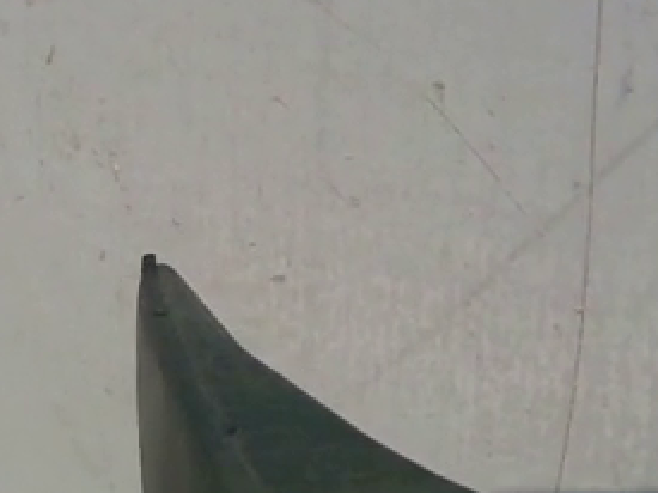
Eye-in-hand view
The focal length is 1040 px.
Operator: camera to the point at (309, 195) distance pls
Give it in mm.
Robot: About 270 millimetres from the camera.
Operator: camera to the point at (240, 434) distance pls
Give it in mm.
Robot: About 87 millimetres from the camera.
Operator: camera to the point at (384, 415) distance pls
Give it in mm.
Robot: About 282 millimetres from the camera.
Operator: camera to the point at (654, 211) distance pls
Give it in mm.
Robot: About 234 millimetres from the camera.
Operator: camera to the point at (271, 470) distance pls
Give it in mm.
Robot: About 80 millimetres from the camera.
